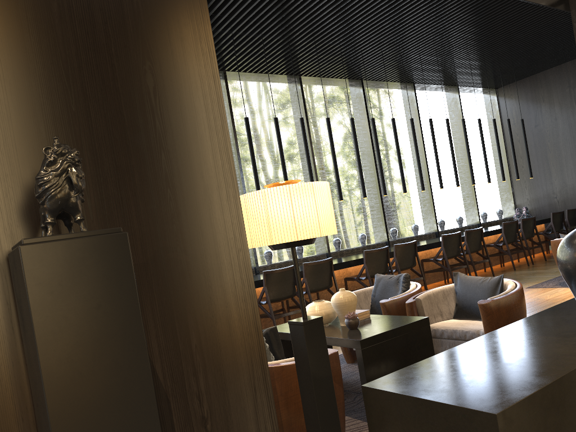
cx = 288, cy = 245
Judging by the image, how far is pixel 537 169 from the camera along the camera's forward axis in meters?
11.6

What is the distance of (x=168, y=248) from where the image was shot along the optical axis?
62.0 inches

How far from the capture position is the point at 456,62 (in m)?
9.45

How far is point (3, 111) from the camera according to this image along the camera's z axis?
1.35m

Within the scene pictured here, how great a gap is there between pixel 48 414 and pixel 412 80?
10347mm

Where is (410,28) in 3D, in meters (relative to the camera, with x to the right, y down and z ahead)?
(1.84, -3.25, 7.46)

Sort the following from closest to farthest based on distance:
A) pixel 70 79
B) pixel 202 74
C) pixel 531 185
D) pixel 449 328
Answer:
pixel 70 79 < pixel 202 74 < pixel 449 328 < pixel 531 185

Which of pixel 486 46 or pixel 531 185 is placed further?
pixel 531 185

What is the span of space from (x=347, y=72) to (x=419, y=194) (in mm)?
2982

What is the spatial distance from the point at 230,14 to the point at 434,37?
361 centimetres

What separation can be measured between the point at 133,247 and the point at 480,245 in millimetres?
7480

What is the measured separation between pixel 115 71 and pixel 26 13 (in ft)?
0.89

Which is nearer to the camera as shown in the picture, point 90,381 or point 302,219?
point 90,381

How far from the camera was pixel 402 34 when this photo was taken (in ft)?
24.9

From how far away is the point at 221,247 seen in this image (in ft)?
5.52

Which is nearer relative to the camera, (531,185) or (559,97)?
(559,97)

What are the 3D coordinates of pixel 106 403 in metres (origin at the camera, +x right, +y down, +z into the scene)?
(-0.42, 0.37, 1.16)

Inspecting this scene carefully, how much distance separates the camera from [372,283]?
720cm

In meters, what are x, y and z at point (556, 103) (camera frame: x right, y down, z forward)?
(5.97, -3.15, 11.07)

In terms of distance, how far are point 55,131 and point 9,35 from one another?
0.28 meters

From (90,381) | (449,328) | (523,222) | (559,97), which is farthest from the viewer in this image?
(559,97)

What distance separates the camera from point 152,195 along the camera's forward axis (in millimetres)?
1562

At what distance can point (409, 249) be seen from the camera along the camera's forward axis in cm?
705
